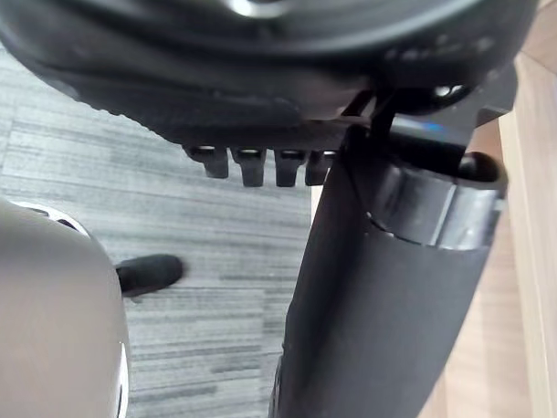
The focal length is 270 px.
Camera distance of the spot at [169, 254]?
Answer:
Around 22.0 in.
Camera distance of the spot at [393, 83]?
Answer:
Around 1.7 in.
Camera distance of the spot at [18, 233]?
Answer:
Around 6.3 in.
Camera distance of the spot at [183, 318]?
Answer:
Around 21.3 in.
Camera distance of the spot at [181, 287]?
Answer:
Around 21.8 in.
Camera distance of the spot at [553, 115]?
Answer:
Around 12.3 in.
